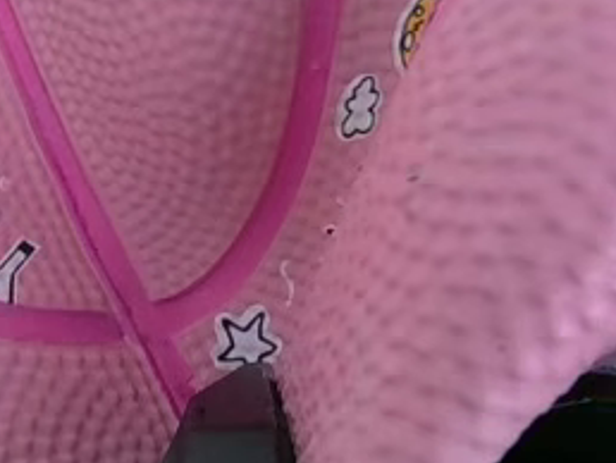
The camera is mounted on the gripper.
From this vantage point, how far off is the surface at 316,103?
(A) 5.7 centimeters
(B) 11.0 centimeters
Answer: B
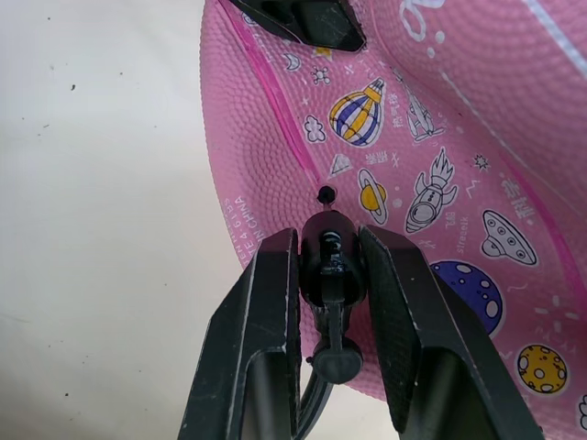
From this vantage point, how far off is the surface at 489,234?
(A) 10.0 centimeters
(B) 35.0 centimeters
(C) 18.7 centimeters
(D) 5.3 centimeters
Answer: A
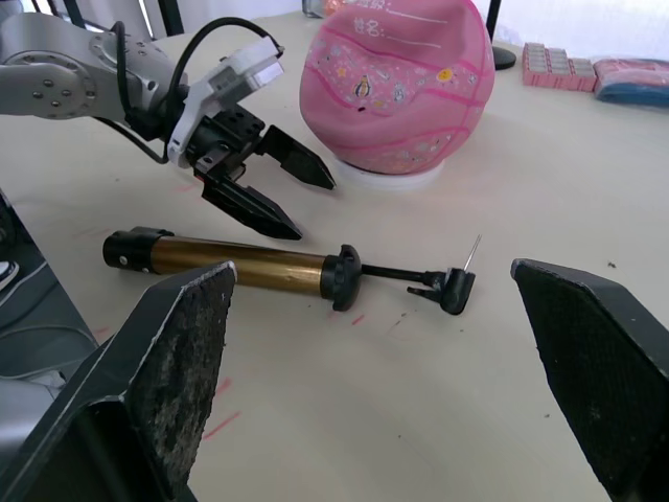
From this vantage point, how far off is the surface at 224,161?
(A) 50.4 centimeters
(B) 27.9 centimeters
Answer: B
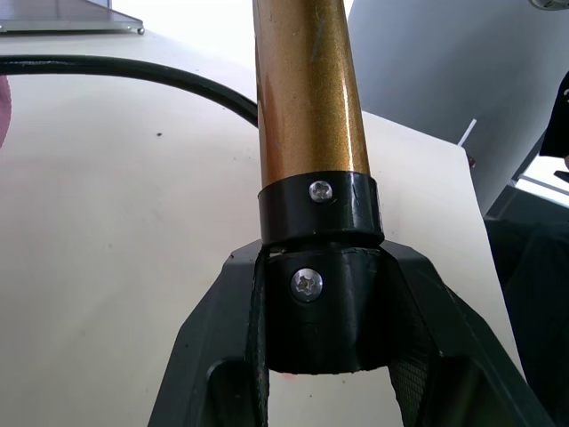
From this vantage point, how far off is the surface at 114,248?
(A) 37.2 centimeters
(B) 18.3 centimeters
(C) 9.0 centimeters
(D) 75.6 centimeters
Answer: B
